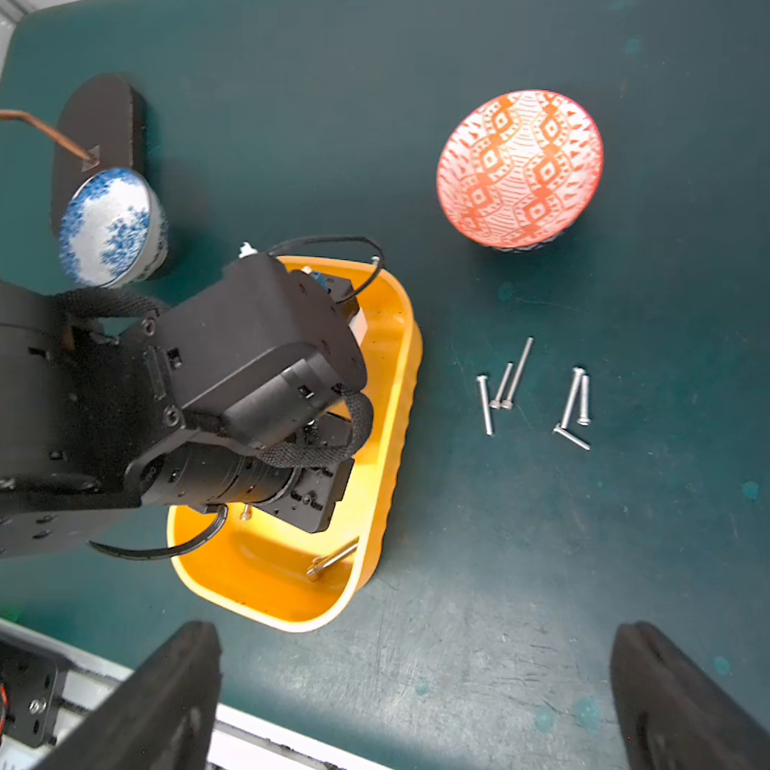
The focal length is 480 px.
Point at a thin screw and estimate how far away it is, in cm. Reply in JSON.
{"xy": [508, 402], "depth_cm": 36.6}
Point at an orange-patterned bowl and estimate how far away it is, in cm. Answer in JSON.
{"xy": [522, 155], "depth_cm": 39.0}
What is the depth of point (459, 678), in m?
0.341
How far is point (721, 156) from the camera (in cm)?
36.1
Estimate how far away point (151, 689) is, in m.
0.075
